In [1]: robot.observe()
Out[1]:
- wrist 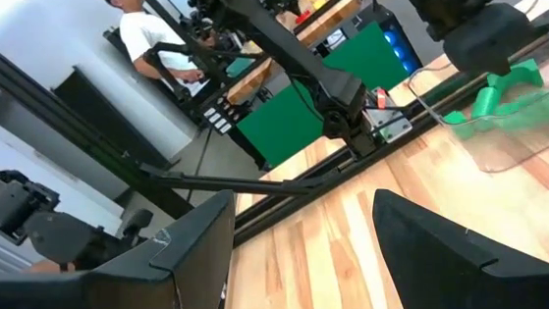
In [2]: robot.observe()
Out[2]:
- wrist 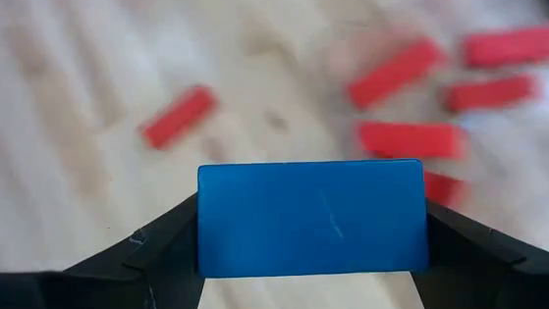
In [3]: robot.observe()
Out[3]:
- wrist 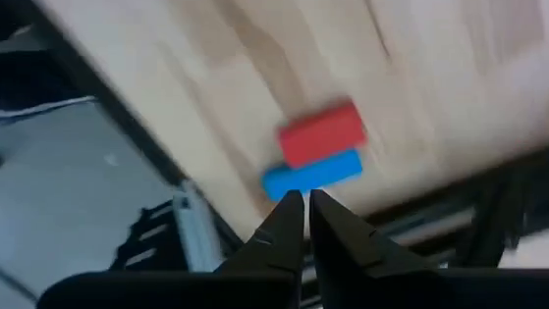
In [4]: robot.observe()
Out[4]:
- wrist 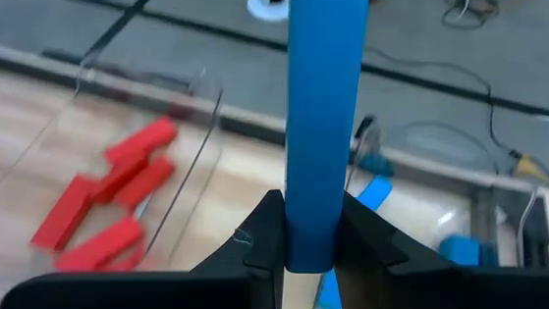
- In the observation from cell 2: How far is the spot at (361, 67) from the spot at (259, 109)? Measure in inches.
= 4.2
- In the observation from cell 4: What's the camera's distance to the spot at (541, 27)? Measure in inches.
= 75.4
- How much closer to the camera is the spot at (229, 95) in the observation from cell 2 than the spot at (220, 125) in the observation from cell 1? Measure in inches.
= 58.4
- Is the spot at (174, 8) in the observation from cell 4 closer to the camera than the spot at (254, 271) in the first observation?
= No.
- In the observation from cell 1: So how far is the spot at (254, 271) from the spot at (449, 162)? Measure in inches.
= 15.1
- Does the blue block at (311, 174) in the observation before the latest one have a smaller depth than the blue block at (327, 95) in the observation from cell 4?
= No.
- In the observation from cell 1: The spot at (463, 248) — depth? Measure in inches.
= 2.6
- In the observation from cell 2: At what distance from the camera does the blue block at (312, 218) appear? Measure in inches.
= 3.3
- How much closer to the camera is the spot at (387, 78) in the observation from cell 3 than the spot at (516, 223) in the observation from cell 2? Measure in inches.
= 2.2
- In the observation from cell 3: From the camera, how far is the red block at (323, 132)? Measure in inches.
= 8.9
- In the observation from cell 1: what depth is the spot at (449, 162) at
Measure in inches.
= 18.4
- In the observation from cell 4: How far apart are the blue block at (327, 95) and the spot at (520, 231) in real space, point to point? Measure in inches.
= 16.0
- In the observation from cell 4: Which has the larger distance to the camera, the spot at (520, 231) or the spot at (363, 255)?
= spot at (520, 231)
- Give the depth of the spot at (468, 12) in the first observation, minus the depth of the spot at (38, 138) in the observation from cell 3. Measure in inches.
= -20.2
